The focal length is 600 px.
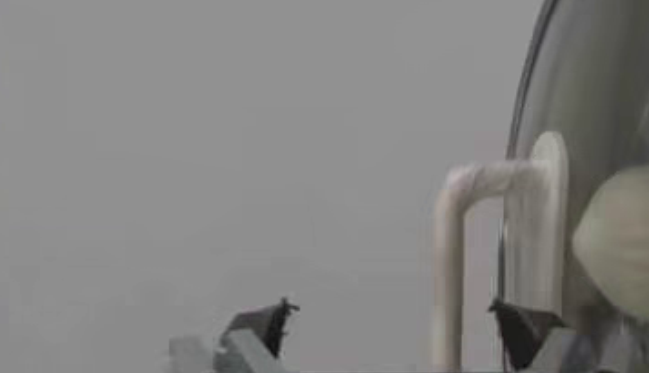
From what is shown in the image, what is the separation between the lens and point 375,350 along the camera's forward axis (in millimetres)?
543

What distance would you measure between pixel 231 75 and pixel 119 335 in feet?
0.823

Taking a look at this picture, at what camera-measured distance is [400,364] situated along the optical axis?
540mm

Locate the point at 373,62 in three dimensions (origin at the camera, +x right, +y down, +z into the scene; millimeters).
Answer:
(45, -110, 531)

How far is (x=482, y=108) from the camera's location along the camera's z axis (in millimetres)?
522

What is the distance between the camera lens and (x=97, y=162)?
53.6cm

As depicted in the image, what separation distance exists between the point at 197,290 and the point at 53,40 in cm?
24.5

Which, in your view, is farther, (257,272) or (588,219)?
(257,272)

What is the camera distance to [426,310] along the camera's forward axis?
0.544 metres

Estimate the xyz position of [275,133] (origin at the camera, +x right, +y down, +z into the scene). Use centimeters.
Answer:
(-4.3, -4.8, 54.6)

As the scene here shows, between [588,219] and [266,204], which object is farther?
[266,204]

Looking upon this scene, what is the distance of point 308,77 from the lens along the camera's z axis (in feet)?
1.761

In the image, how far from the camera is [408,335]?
1.785ft

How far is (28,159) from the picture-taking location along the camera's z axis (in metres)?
0.527

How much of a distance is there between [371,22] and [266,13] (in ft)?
0.304

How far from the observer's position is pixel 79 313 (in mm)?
543

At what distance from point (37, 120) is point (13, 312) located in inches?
6.61

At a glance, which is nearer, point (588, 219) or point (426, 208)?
point (588, 219)

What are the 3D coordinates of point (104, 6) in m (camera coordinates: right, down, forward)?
(-0.184, -0.152, 0.512)

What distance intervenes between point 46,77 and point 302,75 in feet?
0.712

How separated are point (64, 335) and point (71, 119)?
0.623 ft
